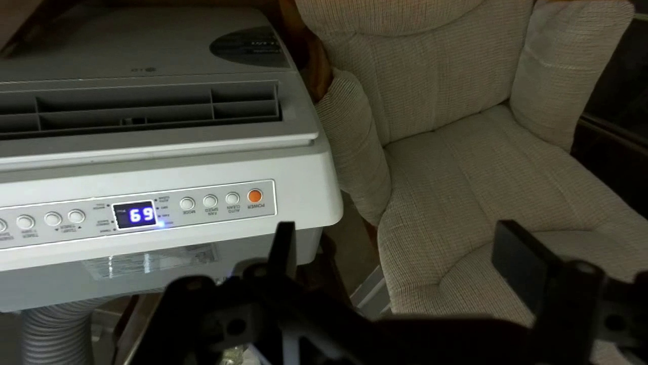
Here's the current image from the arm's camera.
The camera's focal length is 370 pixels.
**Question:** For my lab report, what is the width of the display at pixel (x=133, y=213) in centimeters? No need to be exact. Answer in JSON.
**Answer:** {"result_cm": 3}

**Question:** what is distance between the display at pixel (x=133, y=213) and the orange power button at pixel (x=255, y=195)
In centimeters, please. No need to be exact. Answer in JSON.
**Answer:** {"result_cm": 14}

